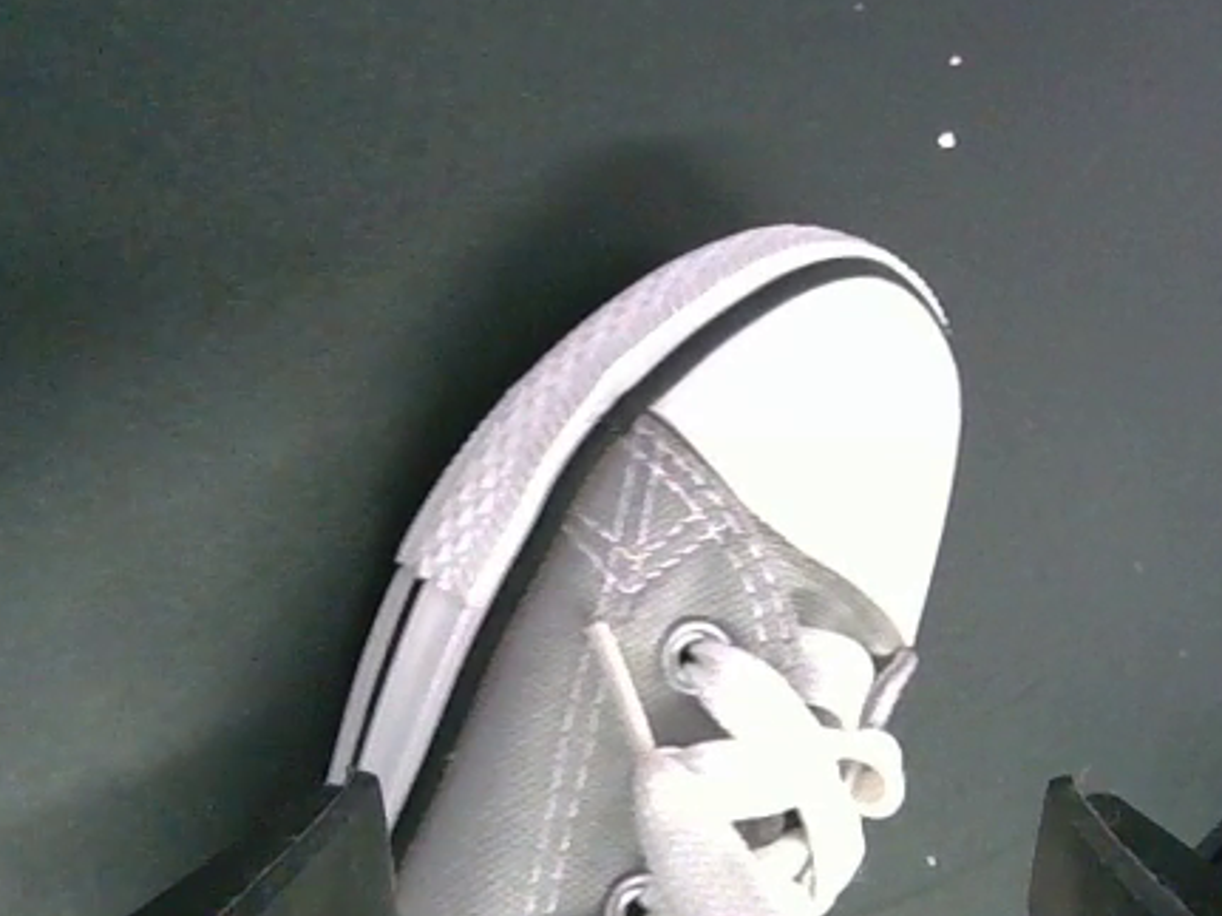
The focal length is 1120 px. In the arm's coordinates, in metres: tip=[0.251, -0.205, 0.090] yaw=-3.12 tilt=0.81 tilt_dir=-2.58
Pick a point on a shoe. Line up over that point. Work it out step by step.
Shoe: pixel (642, 653)
Going straight down, the gripper lands at: (410, 706)
Gap right in the image: about 0.023 m
Gap up in the image: about 0.006 m
Image right, in the arm's axes = (cos(yaw), sin(yaw)) = (cos(-3.12), sin(-3.12)) = (-1.000, -0.022)
Image up, in the arm's axes = (-sin(yaw), cos(yaw)) = (0.022, -1.000)
Move = gap right * image right + gap up * image up = 0.023 * (-1.000, -0.022) + 0.006 * (0.022, -1.000) = (-0.023, -0.007) m
Goal = tip + move = (0.251, -0.205) + (-0.023, -0.007) = (0.228, -0.212) m
Distance to move = sqrt((-0.023)^2 + (-0.007)^2) = 0.024 m
Lined up before the move (within 0.02 m)? 0.024 >= 0.02, so no
